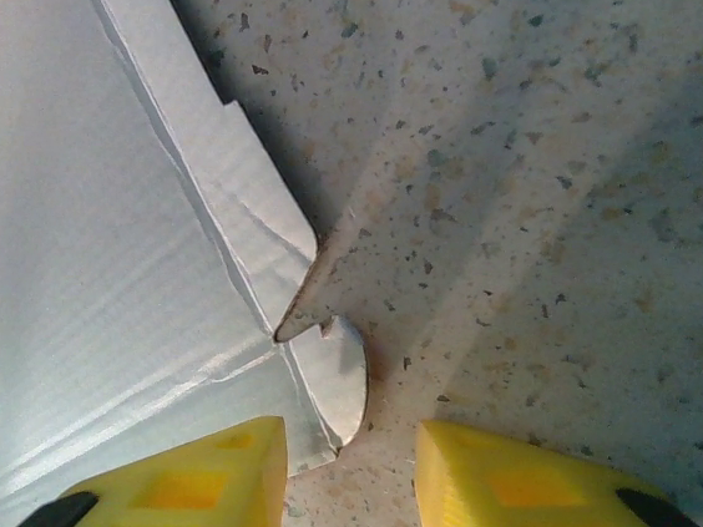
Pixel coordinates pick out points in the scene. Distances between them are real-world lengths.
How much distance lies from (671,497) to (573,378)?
0.022 m

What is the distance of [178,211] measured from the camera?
0.114 m

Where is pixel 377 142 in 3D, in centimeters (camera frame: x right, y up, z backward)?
(0.5, 2.1, -8.7)

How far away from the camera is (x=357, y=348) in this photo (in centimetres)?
9.4

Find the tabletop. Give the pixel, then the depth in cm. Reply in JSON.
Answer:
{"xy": [567, 143], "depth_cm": 7.2}

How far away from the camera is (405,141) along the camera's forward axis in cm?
8.4

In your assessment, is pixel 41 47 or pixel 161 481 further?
pixel 41 47

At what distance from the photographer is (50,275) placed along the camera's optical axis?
0.481 ft

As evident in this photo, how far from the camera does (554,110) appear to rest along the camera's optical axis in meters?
0.072

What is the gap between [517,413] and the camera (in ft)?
0.271

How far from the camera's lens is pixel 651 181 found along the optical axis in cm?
6.8

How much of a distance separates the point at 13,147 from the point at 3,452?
0.120m

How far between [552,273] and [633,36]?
3.5 cm

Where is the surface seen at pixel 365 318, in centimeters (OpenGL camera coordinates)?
(0.3, -1.1, -9.4)

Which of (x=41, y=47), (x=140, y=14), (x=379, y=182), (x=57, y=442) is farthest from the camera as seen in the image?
(x=57, y=442)

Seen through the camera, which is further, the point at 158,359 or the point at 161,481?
the point at 158,359

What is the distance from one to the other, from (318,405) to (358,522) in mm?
27

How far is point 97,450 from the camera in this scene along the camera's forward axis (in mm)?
150
